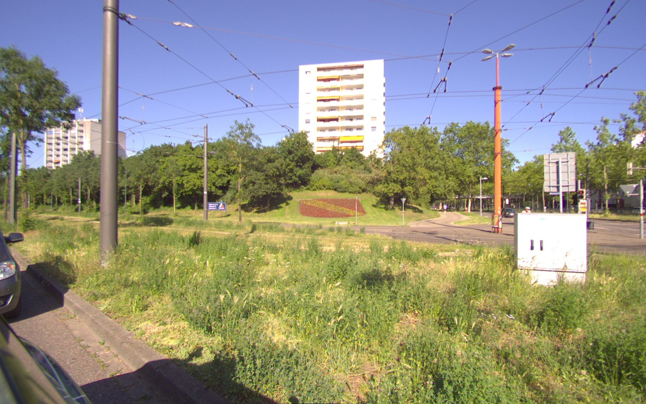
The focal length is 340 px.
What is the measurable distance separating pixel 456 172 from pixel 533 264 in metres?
72.2

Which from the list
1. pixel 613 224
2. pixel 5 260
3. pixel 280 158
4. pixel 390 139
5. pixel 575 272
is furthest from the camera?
pixel 280 158

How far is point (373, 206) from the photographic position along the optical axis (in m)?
48.8

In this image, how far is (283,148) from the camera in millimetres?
52200

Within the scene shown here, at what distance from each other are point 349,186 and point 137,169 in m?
29.8

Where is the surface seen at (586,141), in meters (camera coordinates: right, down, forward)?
(37.20, -7.92, 46.41)

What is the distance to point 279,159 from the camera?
52065 mm

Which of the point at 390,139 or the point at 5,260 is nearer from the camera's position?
the point at 5,260

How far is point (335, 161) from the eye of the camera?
63399 mm

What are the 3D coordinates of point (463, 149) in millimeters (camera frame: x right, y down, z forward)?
(32969, -11303, 75919)

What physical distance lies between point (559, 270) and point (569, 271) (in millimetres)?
156

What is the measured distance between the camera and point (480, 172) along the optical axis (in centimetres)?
6773

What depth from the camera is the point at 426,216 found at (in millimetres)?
48506

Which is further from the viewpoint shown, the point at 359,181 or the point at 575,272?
the point at 359,181

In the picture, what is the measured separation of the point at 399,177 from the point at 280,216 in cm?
1707

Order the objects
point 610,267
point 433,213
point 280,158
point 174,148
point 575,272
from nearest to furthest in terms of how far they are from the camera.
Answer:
point 575,272
point 610,267
point 280,158
point 433,213
point 174,148

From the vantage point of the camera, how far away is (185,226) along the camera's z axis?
2304 centimetres

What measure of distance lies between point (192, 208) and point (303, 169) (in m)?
21.2

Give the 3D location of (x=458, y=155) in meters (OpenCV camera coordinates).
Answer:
(30.58, -9.64, 73.18)

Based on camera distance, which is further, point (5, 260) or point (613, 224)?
point (613, 224)

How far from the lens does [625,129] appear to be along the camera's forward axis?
36.3m

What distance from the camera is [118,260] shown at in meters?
6.73

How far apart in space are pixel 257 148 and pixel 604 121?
4719 cm
